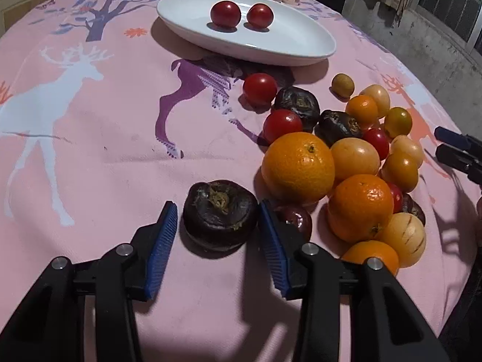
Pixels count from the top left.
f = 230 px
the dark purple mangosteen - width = 1.5 in
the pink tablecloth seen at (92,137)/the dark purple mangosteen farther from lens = The pink tablecloth
